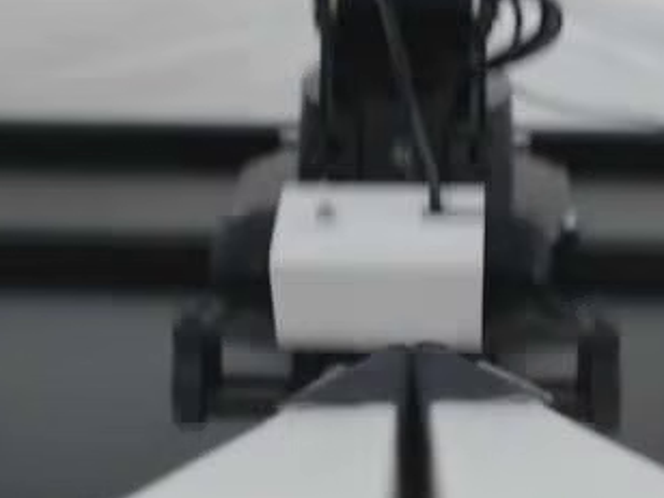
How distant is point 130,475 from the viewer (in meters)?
0.618

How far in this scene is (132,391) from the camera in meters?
0.679

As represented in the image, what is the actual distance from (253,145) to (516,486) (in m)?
0.857

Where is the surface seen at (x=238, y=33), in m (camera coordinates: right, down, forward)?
(-0.064, -0.148, 0.957)

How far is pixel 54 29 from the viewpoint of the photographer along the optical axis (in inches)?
37.88

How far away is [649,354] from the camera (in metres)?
0.693

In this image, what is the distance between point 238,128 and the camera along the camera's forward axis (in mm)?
932

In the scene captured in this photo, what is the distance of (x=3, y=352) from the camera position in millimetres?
714

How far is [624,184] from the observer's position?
0.878m

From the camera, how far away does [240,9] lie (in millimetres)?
950

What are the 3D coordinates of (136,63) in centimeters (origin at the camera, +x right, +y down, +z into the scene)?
(-13.4, -12.8, 97.1)

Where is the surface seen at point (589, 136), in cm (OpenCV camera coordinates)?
(17.1, -7.5, 90.9)

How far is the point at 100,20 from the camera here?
3.144ft
